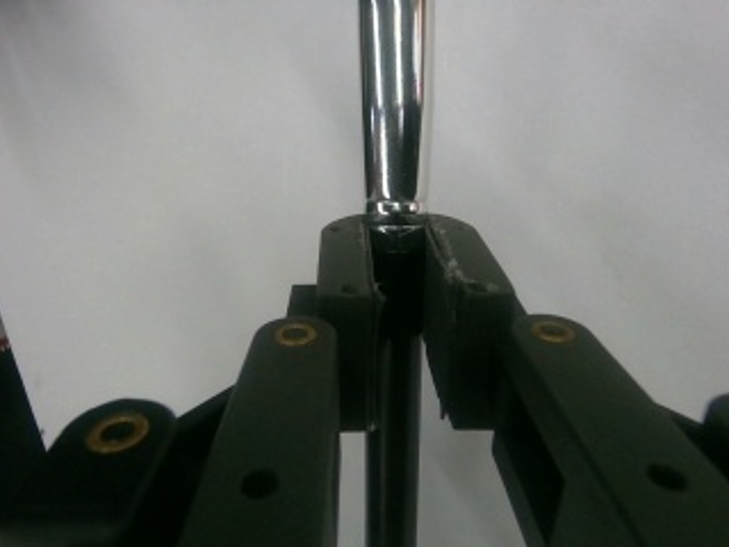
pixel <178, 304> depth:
18 cm
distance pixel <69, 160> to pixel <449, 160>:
17 cm
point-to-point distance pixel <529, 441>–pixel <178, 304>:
15 cm
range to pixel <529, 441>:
7 cm
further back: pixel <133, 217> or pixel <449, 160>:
pixel <133, 217>
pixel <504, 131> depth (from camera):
16 cm
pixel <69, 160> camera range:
22 cm
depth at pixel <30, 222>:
22 cm
